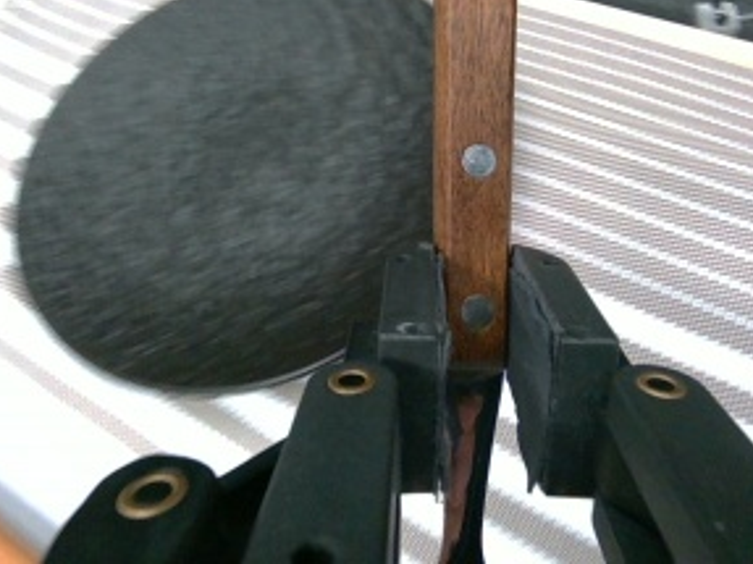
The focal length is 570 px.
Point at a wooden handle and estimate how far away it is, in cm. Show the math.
Location: (457, 114)
Edge pixels: (434, 150), (510, 152)
Span in pixels = sqrt((510 - 434)**2 + (152 - 150)**2) = 76 px
Physical span ~ 1.2 cm
Depth = focal length * physical span / span in pixels = 570 * 1.2 / 76 = 9.0 cm
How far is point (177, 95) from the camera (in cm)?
27.8
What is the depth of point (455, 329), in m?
0.090
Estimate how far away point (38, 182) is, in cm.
25.2
